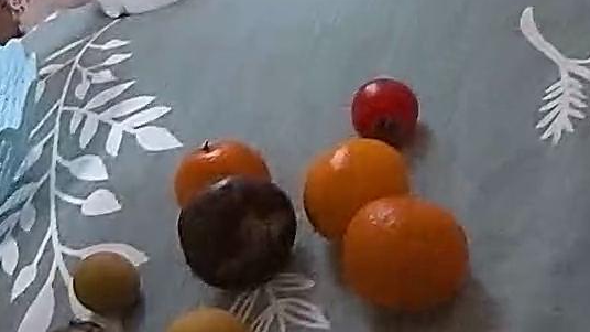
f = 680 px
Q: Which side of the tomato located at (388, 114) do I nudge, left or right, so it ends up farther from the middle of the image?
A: left
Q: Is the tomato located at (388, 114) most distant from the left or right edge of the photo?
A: left
